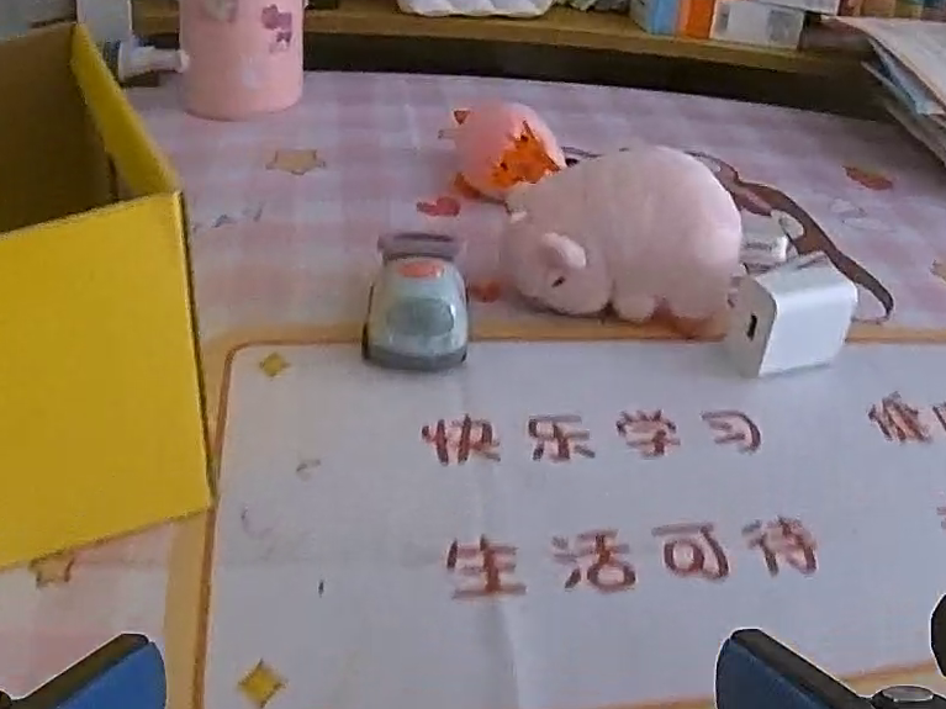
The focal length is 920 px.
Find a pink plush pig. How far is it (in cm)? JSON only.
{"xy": [637, 228], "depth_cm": 38.3}
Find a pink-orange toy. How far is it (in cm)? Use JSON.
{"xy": [506, 146], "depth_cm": 47.9}
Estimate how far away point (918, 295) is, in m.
0.478
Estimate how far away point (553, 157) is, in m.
0.484
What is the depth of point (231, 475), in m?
0.328
